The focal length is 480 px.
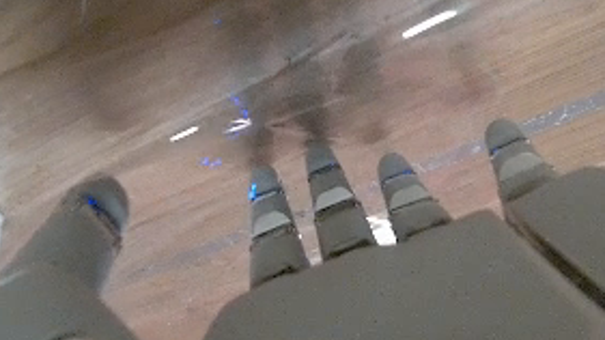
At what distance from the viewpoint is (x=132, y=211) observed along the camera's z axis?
0.235 metres

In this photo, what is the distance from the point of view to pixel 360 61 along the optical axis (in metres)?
0.172

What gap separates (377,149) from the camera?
214 millimetres

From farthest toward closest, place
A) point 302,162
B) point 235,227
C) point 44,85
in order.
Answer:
point 235,227 → point 302,162 → point 44,85

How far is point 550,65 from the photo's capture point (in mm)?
201

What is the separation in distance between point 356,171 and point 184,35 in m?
0.111

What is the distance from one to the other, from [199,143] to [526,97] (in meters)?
0.148

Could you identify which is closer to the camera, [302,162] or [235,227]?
[302,162]

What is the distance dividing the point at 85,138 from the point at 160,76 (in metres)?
0.044

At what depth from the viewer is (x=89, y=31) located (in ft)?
0.441

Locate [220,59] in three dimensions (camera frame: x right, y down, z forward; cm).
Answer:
(-2.7, -3.4, 15.6)

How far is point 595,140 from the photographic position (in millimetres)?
281

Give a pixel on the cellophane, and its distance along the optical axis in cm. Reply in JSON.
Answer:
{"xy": [427, 24], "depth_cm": 16.2}

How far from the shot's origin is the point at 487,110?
22.1 centimetres

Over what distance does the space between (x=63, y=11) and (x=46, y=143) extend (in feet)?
0.207

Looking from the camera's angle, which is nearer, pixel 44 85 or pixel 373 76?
pixel 44 85

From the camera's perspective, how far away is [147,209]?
23.7 cm

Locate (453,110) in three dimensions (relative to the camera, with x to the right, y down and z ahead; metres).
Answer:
(0.067, -0.025, 0.214)
